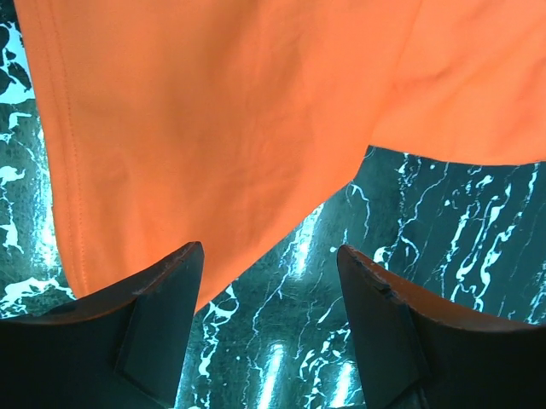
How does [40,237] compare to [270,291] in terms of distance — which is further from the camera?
[270,291]

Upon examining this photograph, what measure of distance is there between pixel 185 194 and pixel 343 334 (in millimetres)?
225

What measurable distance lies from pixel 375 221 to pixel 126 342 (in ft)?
0.90

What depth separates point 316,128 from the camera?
0.768 feet

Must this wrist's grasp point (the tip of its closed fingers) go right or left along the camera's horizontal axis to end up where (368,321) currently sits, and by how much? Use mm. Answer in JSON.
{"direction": "right", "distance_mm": 31}

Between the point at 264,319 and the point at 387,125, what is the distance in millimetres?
199

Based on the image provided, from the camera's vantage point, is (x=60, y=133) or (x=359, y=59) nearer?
(x=60, y=133)

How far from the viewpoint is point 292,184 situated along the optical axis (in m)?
0.24

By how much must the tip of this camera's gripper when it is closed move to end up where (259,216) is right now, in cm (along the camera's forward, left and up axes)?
(9.7, 0.9, 1.3)

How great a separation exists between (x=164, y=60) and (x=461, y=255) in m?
0.36

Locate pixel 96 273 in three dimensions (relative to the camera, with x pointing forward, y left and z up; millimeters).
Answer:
(229, 123, -45)

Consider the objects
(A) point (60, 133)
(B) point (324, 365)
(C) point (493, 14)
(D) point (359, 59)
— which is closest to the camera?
(A) point (60, 133)

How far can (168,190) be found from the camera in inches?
9.06

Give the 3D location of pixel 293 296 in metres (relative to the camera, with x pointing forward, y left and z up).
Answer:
(0.306, -0.018, -0.081)

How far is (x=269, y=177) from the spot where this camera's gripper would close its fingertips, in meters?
0.10

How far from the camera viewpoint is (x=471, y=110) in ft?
0.94

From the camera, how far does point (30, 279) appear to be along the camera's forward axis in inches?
8.66

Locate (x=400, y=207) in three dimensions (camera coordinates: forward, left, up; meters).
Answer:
(0.319, -0.121, 0.000)

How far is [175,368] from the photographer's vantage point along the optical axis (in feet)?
0.36

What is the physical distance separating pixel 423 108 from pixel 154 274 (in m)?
0.25

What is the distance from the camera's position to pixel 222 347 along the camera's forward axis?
29.5 centimetres

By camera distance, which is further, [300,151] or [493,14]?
[493,14]

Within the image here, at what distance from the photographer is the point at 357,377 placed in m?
0.38

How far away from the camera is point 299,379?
343 millimetres

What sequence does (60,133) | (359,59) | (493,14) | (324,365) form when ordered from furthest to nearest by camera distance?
(324,365)
(493,14)
(359,59)
(60,133)

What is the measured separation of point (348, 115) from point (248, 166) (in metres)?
0.08

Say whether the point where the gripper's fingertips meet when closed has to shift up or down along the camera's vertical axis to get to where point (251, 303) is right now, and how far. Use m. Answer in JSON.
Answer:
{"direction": "down", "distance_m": 0.065}
